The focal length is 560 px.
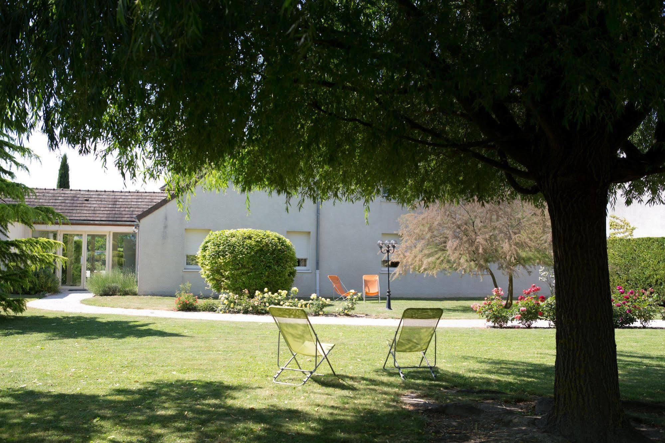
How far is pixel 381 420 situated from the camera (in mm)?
5051

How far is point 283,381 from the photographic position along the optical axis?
656 centimetres

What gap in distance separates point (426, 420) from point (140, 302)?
43.5ft

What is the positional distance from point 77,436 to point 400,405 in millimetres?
2964

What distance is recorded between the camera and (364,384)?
6.50 m

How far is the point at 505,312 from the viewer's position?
1238 centimetres

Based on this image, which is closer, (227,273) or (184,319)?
(184,319)

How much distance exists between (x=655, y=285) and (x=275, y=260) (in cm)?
1087

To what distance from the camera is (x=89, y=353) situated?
8094mm

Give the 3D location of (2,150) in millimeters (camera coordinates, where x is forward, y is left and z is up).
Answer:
(11062, 6571, 1406)

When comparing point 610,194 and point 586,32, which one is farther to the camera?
point 610,194

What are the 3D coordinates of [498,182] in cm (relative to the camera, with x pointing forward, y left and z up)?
(686, -204, 48)

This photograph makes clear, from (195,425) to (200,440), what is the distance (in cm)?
40

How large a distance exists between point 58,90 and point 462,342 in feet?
26.8

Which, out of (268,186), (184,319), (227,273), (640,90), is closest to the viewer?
(640,90)

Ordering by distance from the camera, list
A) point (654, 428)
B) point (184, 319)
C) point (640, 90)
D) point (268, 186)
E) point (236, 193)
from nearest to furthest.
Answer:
point (640, 90)
point (654, 428)
point (268, 186)
point (184, 319)
point (236, 193)

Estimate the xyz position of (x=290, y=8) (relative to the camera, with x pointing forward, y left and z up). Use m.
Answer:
(2.70, 0.20, 1.03)

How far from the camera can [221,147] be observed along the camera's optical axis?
4.49 meters

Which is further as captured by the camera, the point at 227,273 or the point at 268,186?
the point at 227,273

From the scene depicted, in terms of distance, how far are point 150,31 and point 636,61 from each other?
117 inches

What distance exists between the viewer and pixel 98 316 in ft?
42.3

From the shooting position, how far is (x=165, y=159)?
5258 millimetres

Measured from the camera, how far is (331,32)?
3.87 meters
